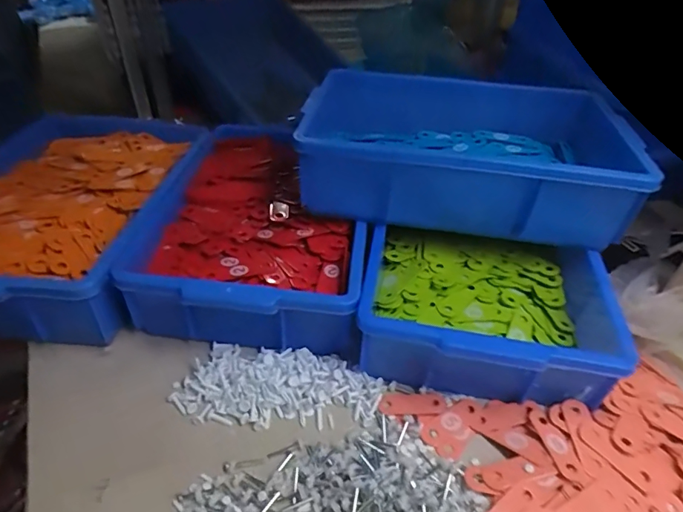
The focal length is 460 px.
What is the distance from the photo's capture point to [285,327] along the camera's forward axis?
0.453 m

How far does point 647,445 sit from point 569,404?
2.72 inches

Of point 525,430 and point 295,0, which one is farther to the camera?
point 295,0

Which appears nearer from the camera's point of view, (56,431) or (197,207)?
(56,431)

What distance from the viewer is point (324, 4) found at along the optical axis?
3.669ft

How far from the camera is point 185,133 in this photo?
0.663 meters

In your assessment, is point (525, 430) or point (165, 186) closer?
point (525, 430)

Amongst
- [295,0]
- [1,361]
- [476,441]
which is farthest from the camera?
[295,0]

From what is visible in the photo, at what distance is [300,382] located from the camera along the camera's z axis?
449 mm

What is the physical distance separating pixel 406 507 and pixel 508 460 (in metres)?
0.103

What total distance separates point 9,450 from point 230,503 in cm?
72.1

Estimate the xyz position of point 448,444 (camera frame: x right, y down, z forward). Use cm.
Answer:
(9.9, 17.3, 42.0)

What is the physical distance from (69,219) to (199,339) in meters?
0.207

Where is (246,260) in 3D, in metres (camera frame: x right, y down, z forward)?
(-0.107, 0.005, 0.514)

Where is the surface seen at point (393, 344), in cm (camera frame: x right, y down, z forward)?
(4.7, 8.1, 41.7)

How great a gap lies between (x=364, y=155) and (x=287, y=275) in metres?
0.153

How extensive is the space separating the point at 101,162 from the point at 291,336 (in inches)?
13.59

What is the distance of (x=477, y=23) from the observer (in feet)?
3.585

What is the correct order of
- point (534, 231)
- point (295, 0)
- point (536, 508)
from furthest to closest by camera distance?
point (295, 0), point (534, 231), point (536, 508)

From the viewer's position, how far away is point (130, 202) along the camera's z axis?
0.544m

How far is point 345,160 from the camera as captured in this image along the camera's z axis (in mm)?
443

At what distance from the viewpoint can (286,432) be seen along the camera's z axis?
423 mm

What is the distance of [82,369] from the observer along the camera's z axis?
45.2 centimetres
